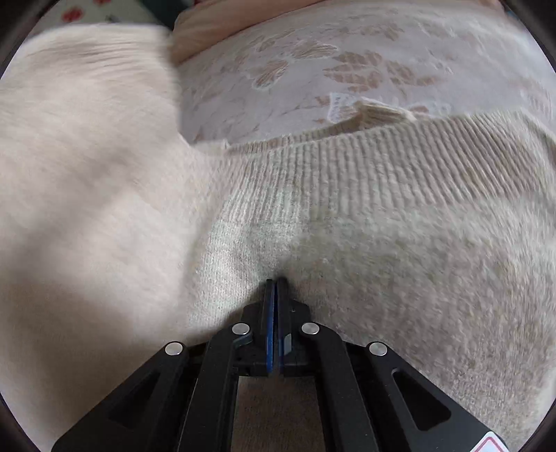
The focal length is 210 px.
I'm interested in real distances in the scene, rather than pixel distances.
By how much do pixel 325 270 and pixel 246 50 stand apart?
1.744 feet

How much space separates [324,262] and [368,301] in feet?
0.099

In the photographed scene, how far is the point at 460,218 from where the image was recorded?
0.084m

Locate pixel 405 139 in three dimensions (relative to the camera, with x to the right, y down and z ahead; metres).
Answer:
(0.083, -0.062, 0.117)

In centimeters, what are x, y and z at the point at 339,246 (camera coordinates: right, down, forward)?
(3.0, 0.7, 10.7)

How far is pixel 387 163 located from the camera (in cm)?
11.7

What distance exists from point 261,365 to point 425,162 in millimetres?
137

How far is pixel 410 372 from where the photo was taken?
0.049 meters

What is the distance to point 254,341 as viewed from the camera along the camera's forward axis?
73 mm

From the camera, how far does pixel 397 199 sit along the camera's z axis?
0.105 m

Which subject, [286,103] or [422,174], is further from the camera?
[286,103]

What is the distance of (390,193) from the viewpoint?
108mm

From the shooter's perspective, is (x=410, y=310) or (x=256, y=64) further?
(x=256, y=64)

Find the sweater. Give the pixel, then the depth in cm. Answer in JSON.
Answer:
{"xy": [383, 244], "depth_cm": 9.7}

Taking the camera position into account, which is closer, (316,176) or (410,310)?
(410,310)

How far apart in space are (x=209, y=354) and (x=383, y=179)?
123 millimetres

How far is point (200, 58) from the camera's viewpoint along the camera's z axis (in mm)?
593

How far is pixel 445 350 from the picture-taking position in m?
0.065
